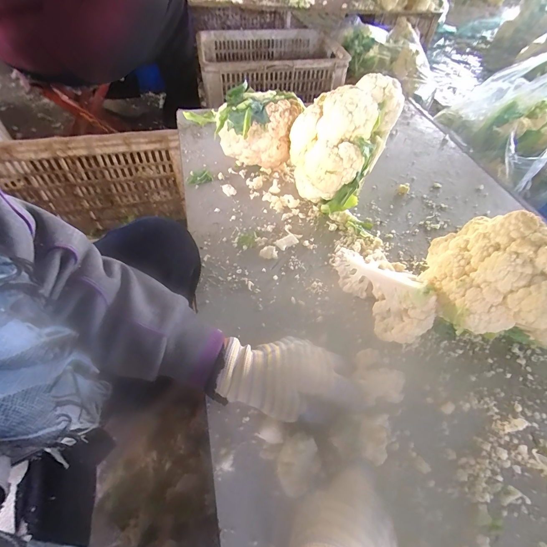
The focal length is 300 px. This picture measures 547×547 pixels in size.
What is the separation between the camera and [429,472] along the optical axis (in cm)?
28.5

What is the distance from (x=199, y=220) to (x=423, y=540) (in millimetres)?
458

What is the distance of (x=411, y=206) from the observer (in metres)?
0.526

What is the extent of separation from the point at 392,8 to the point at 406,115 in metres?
1.033

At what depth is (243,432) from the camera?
0.983 feet

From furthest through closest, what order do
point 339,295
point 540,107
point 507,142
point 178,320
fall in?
point 540,107 → point 507,142 → point 339,295 → point 178,320

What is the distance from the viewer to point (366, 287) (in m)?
0.387

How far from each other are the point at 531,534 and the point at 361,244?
34.8cm

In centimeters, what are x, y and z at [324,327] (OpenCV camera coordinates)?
(6.3, 6.7, 37.2)

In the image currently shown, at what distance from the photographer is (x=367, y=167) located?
0.438 meters

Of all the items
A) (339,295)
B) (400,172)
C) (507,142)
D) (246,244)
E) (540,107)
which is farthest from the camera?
(540,107)

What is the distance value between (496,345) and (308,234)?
0.286 meters

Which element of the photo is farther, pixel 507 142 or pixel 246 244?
pixel 507 142

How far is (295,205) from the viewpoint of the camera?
1.654ft

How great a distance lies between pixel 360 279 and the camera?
15.33 inches

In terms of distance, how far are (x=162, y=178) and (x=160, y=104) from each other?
2.611 ft

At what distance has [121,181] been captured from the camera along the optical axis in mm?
760

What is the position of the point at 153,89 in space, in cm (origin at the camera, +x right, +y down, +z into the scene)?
(-55.0, -84.4, 137.4)

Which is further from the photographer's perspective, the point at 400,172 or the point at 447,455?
the point at 400,172

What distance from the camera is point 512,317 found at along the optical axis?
295 mm

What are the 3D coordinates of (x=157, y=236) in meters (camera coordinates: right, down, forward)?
(-0.135, -0.044, 0.350)

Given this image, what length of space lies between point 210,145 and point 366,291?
440mm

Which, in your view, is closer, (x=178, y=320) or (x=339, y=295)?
(x=178, y=320)
